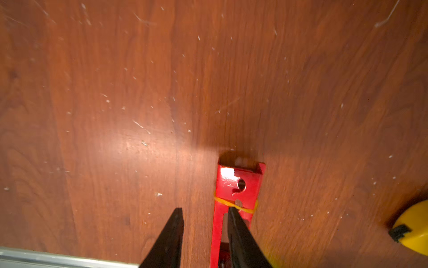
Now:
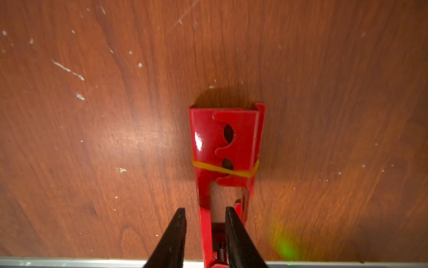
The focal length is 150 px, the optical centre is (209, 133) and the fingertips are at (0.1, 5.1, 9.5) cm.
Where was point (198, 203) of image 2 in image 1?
[210, 225]
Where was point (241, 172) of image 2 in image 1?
[246, 209]
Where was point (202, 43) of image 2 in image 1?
[230, 125]
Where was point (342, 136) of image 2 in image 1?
[314, 191]
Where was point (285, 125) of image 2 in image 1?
[277, 179]
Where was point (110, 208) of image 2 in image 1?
[141, 221]
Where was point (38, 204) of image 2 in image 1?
[87, 211]
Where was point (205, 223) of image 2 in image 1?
[215, 242]
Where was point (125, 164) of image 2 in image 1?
[162, 190]
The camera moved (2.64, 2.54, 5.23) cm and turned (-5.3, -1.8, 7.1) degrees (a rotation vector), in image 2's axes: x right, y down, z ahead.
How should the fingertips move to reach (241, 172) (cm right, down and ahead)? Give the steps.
Same point in image 1: (246, 209)
Lens distortion: small
With the camera's turn undone = (246, 209) rotated by (5.3, 1.8, -7.1) degrees = (257, 188)
Disparity in x = 257 - 241 = 16 px
Pixels from centre = 257 - 209 = 48 px
Depth = (focal length * move right - pixels from centre * move ahead) / disparity = (150 * 2.64 - 48 * 5.23) / 16 = (396 - 251.04) / 16 = 144.96 / 16 = 9.1 cm
Right of the camera ~ 1.9 cm
Down from the camera ~ 2.2 cm
From the fingertips = (right, down, depth) - fingertips = (1.9, 2.2, 9.1) - (0.1, 5.1, 9.5) = (1.8, -2.9, -0.4) cm
Would closing now pinch that exact spot? no
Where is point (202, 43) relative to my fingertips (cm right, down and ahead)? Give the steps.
Same point in image 1: (230, 125)
Lens distortion: small, but non-square pixels can throw off triangulation
Depth ~ 8.6 cm
Right of the camera ~ -0.4 cm
Down from the camera ~ -4.8 cm
From the fingertips = (right, down, depth) - fingertips = (-0.4, -4.8, 8.6) - (0.1, 5.1, 9.5) = (-0.5, -9.9, -0.9) cm
Would closing now pinch that exact spot? no
